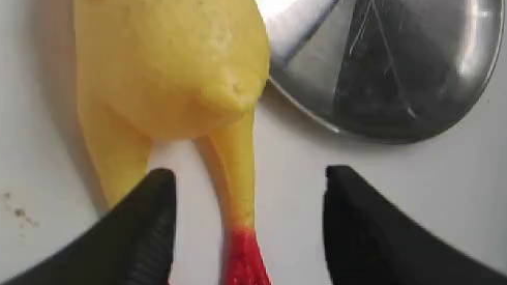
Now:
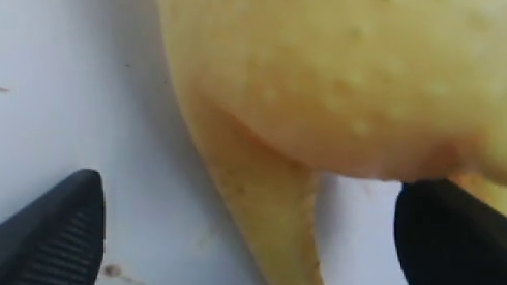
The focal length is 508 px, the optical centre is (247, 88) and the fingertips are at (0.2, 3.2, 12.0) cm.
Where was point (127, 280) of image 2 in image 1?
[27, 220]
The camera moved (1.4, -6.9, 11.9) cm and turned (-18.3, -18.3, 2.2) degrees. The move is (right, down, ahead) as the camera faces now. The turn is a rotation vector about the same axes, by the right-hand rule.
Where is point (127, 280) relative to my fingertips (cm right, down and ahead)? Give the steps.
In image 1: (27, 220)
Lens distortion: small
Corrected for the turn = (27, 220) rotated by (18.3, 18.3, -2.2) degrees = (208, 54)
Parallax in y = 54 − 280 = -226 px
Pixels from centre = 54 − 88 = -34 px
Depth = (focal length × move down − pixels from centre × move ahead) ÷ parallax = (508 × (-6.9) − (-34) × 11.9) ÷ (-226) = (-3505.2 − (-404.6)) ÷ (-226) = -3100.6 ÷ (-226) = 13.7 cm
Right of the camera = (x − centre x) × depth ÷ focal length = (127 − 247) × 13.7 ÷ 508 = -3.2 cm
Down from the camera = (y − centre y) × depth ÷ focal length = (280 − 88) × 13.7 ÷ 508 = 5.2 cm
From the fingertips = (right, down, depth) − fingertips = (-3.2, 5.2, 13.7) − (0.2, 3.2, 12.0) = (-3.4, 2.0, 1.7) cm
Between the fingers? no
